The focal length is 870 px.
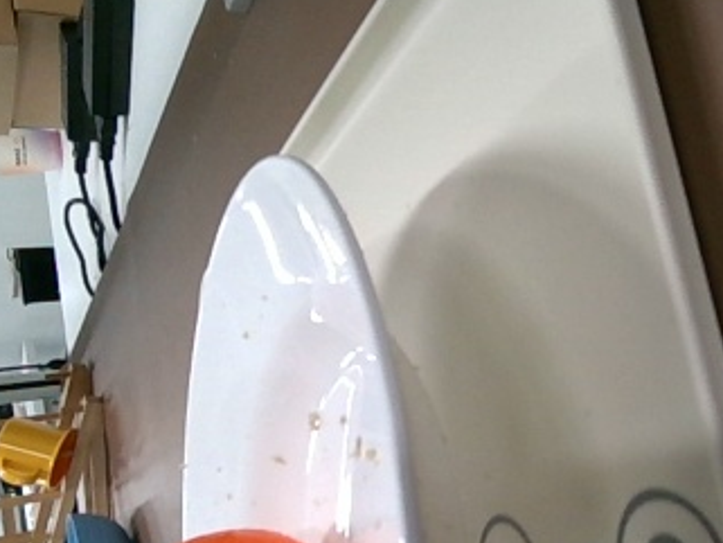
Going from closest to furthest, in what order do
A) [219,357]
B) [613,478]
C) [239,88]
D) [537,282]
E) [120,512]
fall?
[613,478], [537,282], [219,357], [239,88], [120,512]

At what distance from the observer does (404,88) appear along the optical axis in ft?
0.928

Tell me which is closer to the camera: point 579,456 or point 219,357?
point 579,456

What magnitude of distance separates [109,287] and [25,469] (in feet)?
1.103

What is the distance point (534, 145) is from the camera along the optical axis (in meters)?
0.217

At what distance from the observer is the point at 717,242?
0.535 ft

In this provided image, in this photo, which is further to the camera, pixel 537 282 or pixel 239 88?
pixel 239 88

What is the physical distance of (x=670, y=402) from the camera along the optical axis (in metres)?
0.175

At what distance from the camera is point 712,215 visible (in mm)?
164

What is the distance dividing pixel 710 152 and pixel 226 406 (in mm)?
192

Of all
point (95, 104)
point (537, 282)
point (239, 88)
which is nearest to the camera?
point (537, 282)

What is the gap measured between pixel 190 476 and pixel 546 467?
155 millimetres

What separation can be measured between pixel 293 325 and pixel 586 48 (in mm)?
118

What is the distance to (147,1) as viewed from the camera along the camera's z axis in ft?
2.141

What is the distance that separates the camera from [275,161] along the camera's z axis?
0.221m

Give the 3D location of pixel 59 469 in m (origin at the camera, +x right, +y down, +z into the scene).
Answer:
(-0.357, 0.240, 1.089)

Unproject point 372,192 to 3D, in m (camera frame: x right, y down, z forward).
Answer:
(0.005, -0.027, 0.310)

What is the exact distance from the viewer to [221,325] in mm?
293

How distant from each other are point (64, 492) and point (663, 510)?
102.6 cm

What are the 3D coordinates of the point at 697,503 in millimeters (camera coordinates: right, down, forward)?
(69, 48, 169)

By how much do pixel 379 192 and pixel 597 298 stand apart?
12.2cm

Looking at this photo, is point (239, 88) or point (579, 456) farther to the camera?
point (239, 88)

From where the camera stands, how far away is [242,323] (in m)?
0.284
